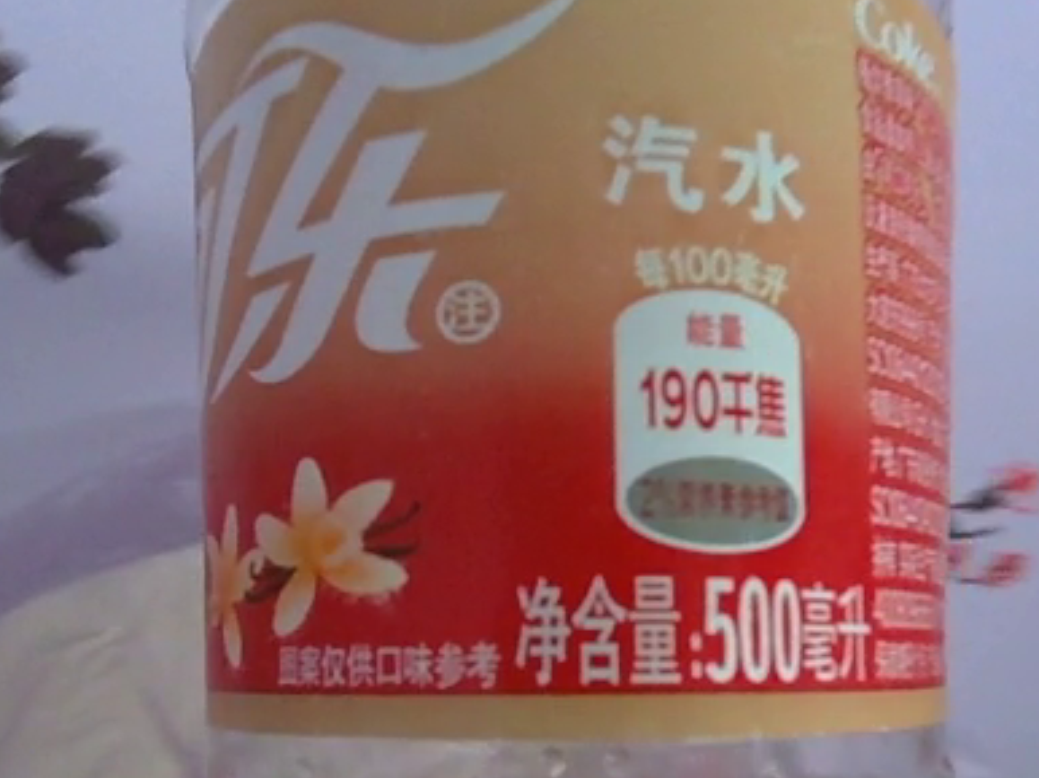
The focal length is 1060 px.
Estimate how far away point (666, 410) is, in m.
0.067
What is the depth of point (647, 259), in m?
0.067
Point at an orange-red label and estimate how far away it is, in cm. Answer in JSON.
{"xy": [577, 170], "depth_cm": 6.7}
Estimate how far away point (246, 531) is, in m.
0.074
